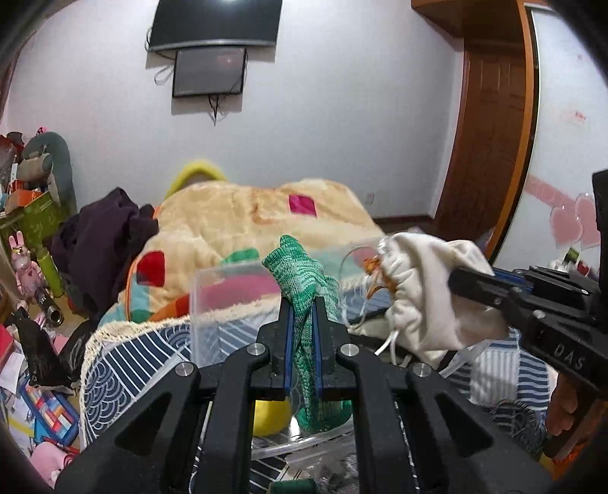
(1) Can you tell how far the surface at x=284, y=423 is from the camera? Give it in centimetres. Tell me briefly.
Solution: The surface at x=284, y=423 is at a depth of 13.0 cm.
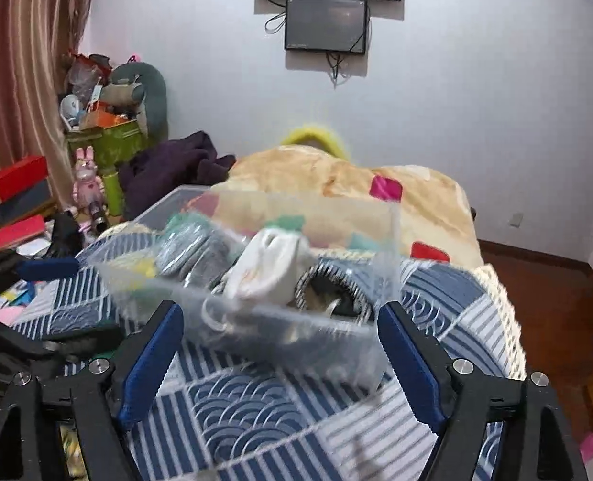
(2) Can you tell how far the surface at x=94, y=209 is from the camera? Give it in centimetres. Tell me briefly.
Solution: The surface at x=94, y=209 is at a depth of 89.8 cm.
